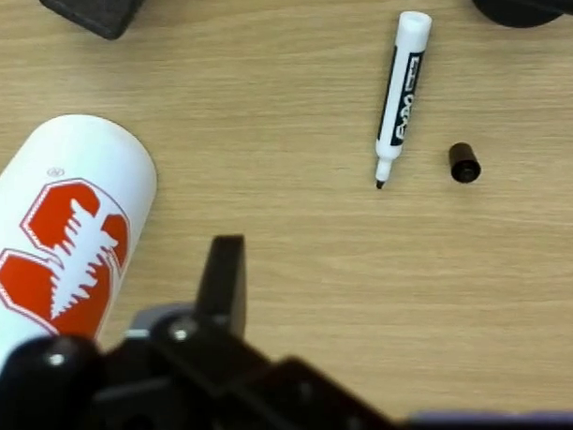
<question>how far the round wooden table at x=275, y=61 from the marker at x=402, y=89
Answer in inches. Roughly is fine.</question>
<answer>3</answer>
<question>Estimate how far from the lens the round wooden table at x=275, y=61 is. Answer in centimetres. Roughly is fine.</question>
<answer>41</answer>
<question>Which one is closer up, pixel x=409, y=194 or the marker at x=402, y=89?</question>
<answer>marker at x=402, y=89</answer>
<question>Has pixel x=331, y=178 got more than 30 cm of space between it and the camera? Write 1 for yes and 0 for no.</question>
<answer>1</answer>
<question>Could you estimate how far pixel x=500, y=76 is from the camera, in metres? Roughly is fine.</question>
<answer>0.41</answer>
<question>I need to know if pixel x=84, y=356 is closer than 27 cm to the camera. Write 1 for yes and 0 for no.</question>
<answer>1</answer>
